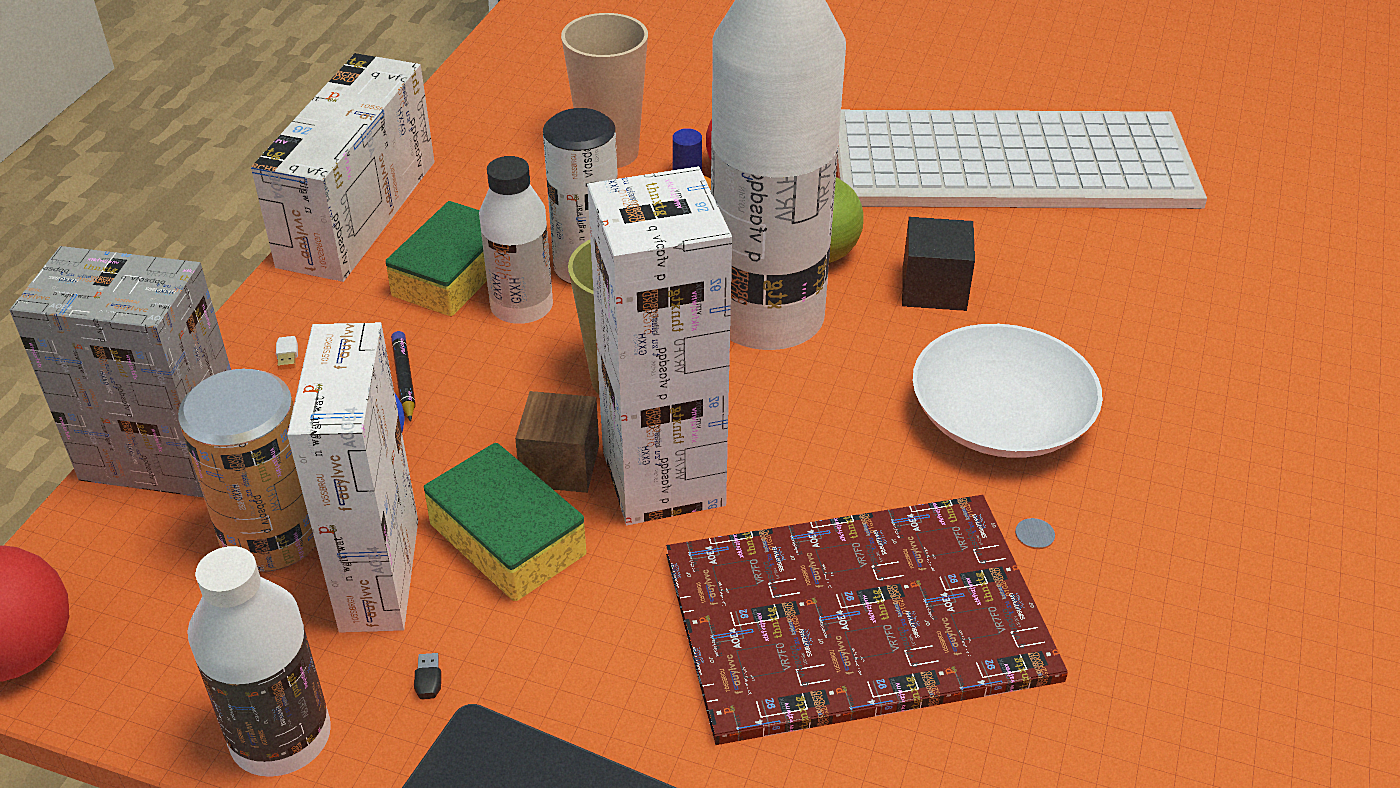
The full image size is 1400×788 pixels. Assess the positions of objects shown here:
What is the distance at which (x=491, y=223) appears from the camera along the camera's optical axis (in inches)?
42.34

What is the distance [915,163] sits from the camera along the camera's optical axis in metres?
1.265

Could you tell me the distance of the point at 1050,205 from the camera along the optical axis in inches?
48.78

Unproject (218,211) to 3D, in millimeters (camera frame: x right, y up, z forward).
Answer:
(-792, 300, 2460)

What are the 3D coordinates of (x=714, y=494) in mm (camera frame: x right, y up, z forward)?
(10, -66, 986)

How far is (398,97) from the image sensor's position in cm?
119.5

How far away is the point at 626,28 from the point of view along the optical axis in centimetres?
124.8

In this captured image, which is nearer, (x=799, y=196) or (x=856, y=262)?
(x=799, y=196)

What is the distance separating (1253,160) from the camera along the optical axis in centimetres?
129.5

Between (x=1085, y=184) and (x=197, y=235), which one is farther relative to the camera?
(x=197, y=235)

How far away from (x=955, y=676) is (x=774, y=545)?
145 millimetres

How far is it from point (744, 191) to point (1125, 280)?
1.127 ft

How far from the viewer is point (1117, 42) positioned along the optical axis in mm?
1440

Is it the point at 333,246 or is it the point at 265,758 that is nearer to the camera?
the point at 265,758

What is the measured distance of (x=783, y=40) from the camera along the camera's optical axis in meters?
0.947

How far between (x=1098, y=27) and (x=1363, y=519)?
646mm

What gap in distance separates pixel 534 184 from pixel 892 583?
1.685 ft
